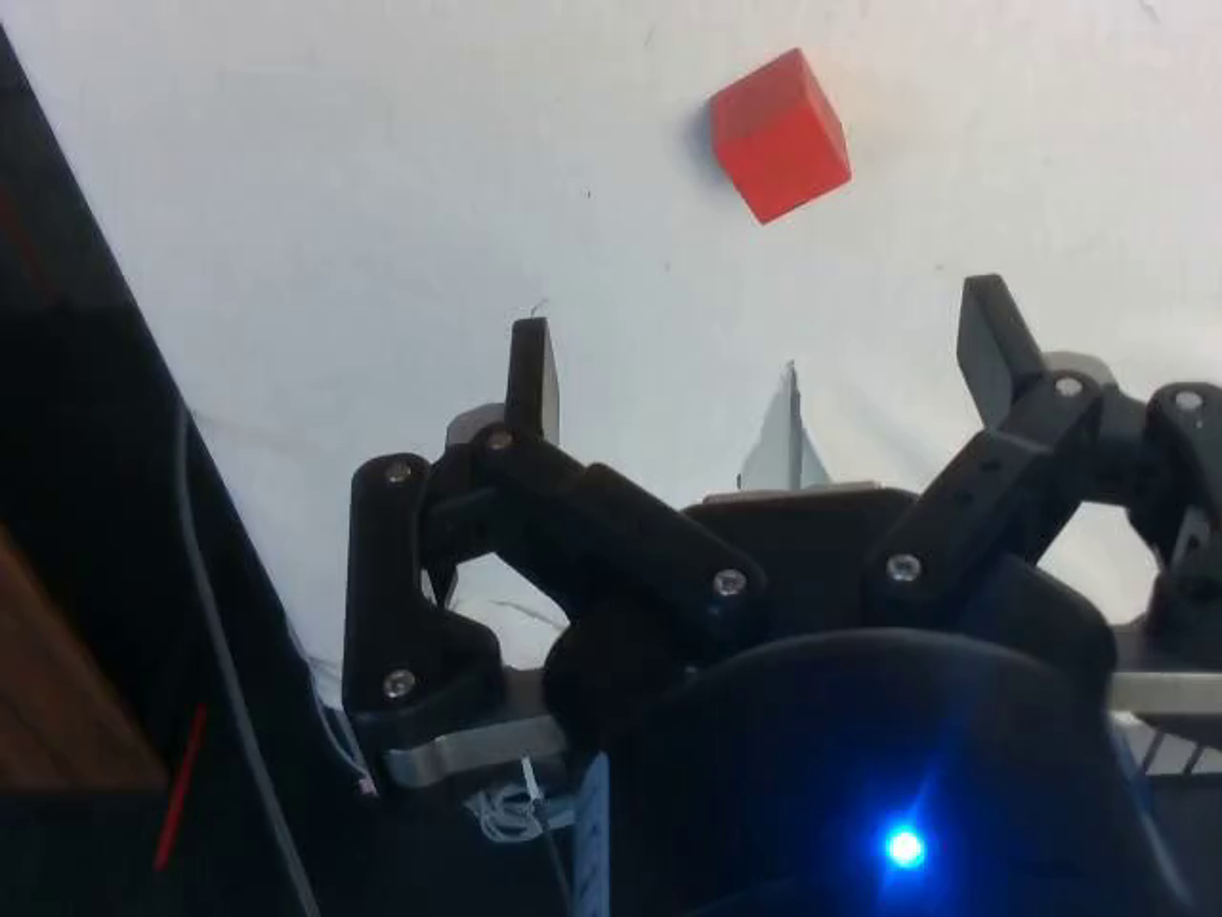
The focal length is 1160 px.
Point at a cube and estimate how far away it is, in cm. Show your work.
Pixel: (781, 134)
Endpoints: (743, 77), (810, 201)
Span in the image = √((810 - 743)² + (201 - 77)²) = 141 px
Real span ≈ 6.6 cm
Distance from the camera = focal length · real span / span in the image = 1160 · 6.6 / 141 = 54.3 cm
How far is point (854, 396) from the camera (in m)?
0.704
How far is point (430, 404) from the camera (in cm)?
72.4
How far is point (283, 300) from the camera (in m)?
0.667
